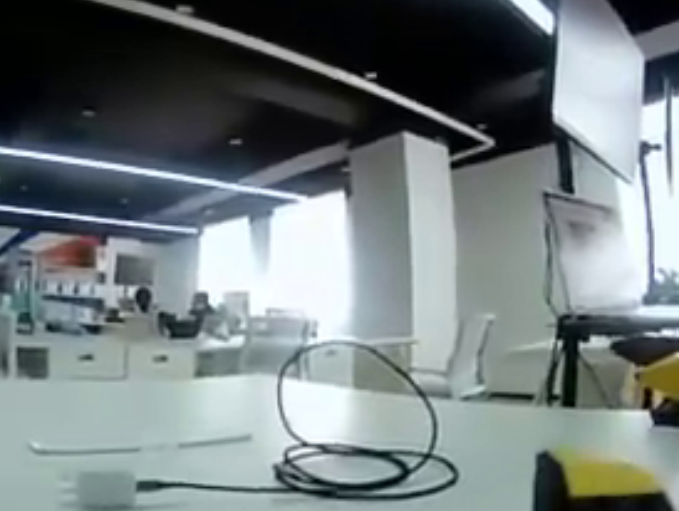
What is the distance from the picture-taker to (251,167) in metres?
6.63

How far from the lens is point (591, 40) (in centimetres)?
92.9

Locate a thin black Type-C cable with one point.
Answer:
[363, 462]

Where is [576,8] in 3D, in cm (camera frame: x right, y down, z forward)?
(48.7, -46.0, 86.3)

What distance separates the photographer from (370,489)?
0.47 m

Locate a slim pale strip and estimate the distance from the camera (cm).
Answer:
(144, 442), 61.3 cm

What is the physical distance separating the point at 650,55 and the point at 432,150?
8.957 feet

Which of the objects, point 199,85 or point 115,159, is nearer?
point 199,85

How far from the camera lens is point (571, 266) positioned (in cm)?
97.6

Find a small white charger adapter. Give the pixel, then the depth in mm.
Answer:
(105,487), 370 mm

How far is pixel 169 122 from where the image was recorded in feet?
16.55

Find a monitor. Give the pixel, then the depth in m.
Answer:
(595, 65), 0.958 m

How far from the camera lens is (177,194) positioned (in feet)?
21.76

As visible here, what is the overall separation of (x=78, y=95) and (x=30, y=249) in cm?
273.1

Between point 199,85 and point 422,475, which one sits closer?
point 422,475

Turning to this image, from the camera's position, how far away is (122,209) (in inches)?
256.21

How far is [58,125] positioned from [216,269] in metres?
2.91

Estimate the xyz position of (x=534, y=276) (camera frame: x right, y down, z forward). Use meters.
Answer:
(2.410, 0.273, 6.103)

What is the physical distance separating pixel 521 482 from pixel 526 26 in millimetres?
4208

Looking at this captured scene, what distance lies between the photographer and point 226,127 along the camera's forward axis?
209.80 inches

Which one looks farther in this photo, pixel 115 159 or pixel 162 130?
pixel 115 159
